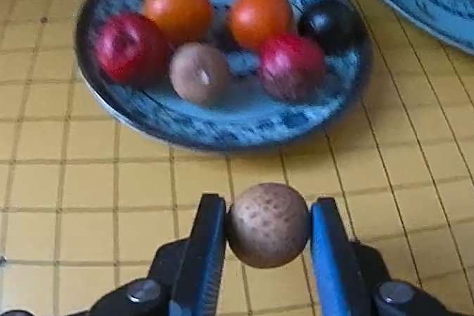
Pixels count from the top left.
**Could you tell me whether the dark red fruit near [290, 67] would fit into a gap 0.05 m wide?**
yes

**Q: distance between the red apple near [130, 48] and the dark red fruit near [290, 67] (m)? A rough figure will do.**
0.07 m

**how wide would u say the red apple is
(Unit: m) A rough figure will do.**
0.03 m

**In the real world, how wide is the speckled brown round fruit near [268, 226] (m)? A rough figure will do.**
0.02 m

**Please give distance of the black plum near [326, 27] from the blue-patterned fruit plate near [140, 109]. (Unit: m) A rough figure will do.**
0.10 m

